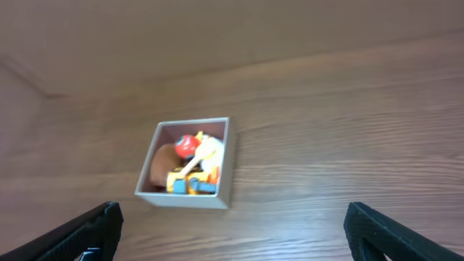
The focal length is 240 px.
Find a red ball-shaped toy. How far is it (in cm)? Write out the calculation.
Pixel: (187, 144)
Endpoints: (181, 157), (192, 135)
Apparent span = sqrt((192 - 181)^2 + (157 - 135)^2) = 25 px
True span ≈ 5.7 cm
Distance from the camera = focal length * true span / apparent span = 240 * 5.7 / 25 = 54.7 cm
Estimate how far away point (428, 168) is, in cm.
46.8
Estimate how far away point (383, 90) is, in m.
0.598
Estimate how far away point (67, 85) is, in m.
0.957
